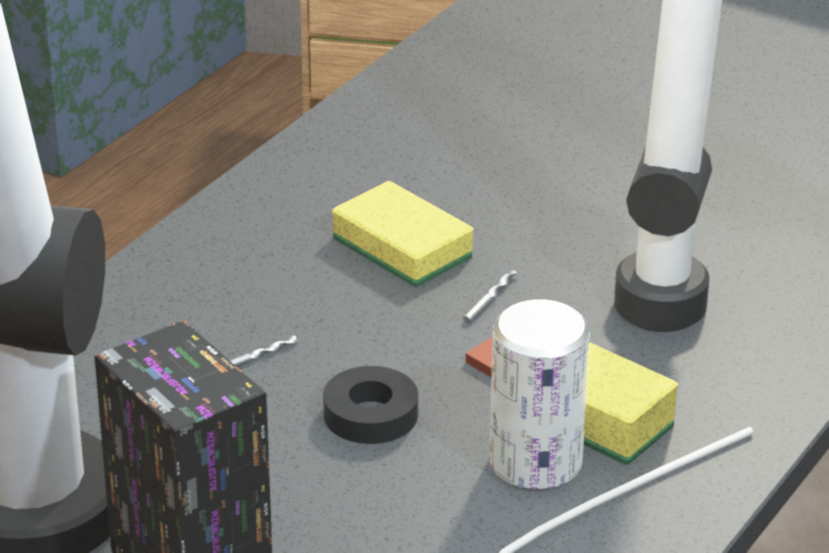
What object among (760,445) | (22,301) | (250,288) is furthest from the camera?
(250,288)

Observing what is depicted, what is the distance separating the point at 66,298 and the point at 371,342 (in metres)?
0.377

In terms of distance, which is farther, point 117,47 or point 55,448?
point 117,47

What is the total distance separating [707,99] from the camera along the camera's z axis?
1.731 metres

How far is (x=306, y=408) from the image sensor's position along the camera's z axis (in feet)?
5.704

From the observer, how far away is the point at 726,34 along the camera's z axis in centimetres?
221.9

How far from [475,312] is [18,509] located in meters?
0.416

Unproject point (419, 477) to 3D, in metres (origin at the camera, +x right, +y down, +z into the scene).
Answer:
(0.003, 0.142, 1.673)

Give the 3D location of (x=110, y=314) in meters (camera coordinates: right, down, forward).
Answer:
(-0.235, 0.029, 1.837)

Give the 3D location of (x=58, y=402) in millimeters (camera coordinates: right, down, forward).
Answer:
(-234, 82, 1555)

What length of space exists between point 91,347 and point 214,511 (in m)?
0.334

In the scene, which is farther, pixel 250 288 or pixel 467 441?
pixel 250 288

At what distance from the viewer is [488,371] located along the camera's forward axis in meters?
1.770

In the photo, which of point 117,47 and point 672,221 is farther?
point 117,47

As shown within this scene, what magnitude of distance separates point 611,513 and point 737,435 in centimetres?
12.6

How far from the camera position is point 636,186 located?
5.766ft

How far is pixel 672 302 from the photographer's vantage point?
1.801 m

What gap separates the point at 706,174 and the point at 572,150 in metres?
0.276

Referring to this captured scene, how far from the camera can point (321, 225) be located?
1943 millimetres

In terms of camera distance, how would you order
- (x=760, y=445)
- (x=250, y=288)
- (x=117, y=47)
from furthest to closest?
(x=117, y=47), (x=250, y=288), (x=760, y=445)

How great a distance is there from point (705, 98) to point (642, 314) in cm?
18.4

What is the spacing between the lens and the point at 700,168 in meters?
1.773

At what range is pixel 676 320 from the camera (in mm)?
1812
